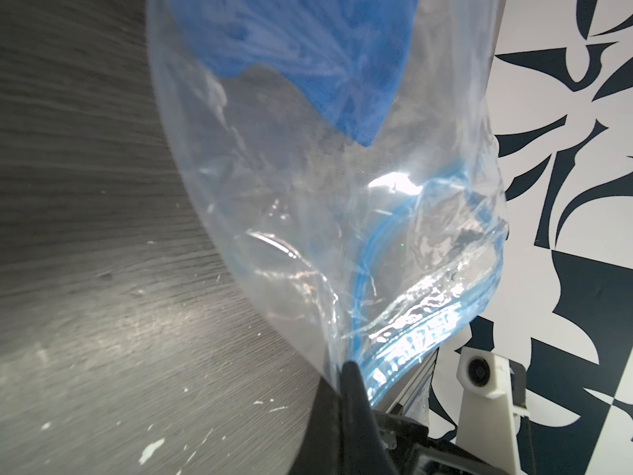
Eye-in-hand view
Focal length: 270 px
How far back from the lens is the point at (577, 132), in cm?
41.8cm.
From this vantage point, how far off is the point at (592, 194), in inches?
16.2in.
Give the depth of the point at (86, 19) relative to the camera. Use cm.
8.5cm.
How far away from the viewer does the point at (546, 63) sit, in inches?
17.2in.
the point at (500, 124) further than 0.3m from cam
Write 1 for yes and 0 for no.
1
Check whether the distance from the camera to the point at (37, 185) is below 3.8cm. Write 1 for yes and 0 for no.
0
